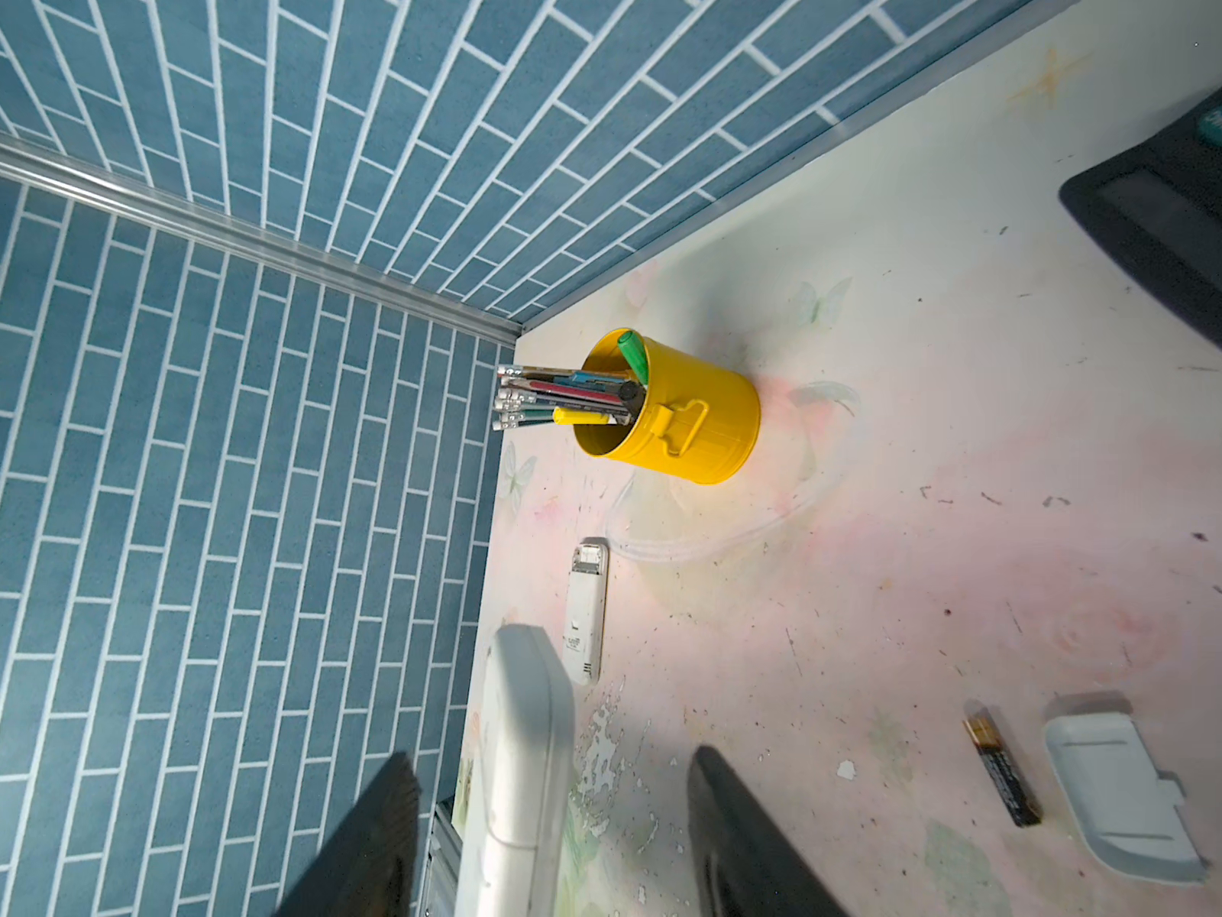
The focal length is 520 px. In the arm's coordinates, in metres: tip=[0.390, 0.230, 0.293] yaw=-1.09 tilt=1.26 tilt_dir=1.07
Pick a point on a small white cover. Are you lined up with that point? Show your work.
Small white cover: pixel (1120, 793)
Going straight down, the gripper lands at: (1092, 753)
Offset right in the picture ≈ 0.004 m
Offset up in the picture ≈ -0.014 m
Picture right, in the arm's axes = (cos(yaw), sin(yaw)) = (cos(-1.09), sin(-1.09)) = (0.462, -0.887)
Picture up, in the arm's axes = (-sin(yaw), cos(yaw)) = (0.887, 0.462)
Move = offset right × picture right + offset up × picture up = 0.004 × (0.462, -0.887) + (-0.014) × (0.887, 0.462) = (-0.011, -0.010) m
New position = tip + move = (0.390, 0.230) + (-0.011, -0.010) = (0.379, 0.220) m
Distance to move = √((-0.011)² + (-0.010)²) = 0.015 m
Lined up (within 0.02 m)? 0.015 < 0.02, so yes
